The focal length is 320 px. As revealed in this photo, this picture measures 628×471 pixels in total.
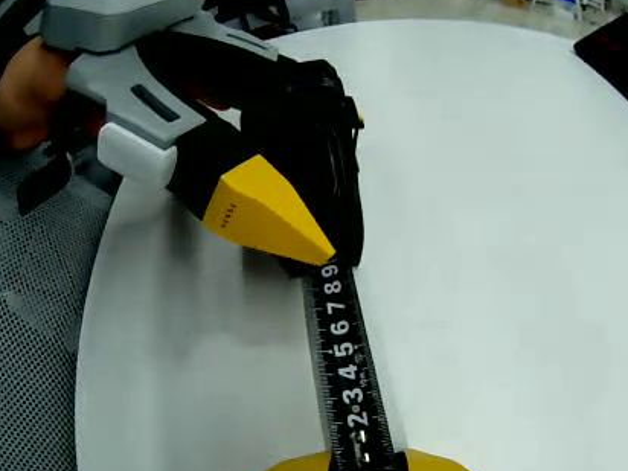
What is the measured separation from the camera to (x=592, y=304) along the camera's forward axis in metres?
0.123

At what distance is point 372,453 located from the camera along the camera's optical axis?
0.304 ft

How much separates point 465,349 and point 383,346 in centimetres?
3.8

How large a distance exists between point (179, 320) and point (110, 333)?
58 mm

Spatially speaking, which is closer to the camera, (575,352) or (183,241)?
(575,352)

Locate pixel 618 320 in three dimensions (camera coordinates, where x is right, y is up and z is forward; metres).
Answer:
(0.164, -0.039, 0.113)

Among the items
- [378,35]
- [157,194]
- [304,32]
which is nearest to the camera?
[157,194]

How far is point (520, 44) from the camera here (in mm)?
300

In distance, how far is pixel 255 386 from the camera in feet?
0.452

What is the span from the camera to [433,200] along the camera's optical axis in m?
0.177

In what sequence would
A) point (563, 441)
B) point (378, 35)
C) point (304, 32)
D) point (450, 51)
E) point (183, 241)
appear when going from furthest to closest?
point (304, 32) > point (378, 35) > point (450, 51) > point (183, 241) > point (563, 441)

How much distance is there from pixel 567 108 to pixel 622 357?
0.230 m

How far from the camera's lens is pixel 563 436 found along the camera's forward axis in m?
0.092

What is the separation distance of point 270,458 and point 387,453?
2.25 inches

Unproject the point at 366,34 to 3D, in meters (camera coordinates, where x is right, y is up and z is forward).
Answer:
(0.053, 0.255, 0.345)

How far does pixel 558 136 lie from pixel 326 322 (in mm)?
232

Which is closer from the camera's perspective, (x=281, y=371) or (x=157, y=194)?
(x=281, y=371)

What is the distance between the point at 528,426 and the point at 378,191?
0.491ft

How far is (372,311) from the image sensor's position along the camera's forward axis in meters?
0.147

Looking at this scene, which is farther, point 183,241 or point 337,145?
point 183,241

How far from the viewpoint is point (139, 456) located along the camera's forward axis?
0.126m

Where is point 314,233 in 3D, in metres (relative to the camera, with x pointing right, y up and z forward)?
(0.000, 0.001, 0.123)

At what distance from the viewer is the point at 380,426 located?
99 millimetres
